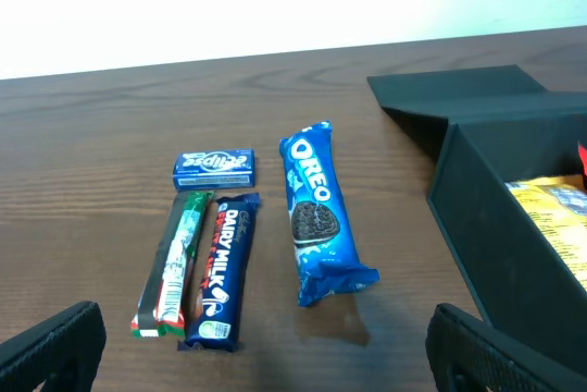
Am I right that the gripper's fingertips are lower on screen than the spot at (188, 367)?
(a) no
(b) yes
a
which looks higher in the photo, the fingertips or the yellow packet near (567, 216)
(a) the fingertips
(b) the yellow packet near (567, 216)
b
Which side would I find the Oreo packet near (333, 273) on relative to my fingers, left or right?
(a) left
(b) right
b
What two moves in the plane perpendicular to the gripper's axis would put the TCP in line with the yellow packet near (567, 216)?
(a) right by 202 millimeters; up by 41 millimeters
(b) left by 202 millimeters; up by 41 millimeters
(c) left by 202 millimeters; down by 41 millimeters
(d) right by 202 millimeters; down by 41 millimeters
d
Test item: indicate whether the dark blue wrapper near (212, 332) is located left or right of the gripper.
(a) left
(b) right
a
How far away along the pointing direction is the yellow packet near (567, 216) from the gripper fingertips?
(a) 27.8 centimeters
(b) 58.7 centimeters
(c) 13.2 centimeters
c
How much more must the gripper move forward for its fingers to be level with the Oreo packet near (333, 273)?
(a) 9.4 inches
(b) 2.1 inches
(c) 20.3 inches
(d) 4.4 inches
d
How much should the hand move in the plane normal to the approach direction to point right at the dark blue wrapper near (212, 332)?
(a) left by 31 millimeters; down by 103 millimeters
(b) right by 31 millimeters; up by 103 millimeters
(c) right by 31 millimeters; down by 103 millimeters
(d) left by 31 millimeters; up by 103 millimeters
a
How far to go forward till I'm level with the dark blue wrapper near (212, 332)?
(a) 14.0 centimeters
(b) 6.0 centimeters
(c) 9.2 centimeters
c
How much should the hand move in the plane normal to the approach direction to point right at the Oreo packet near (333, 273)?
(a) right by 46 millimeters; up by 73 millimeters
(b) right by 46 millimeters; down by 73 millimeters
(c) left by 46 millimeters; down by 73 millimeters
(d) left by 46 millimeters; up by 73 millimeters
b
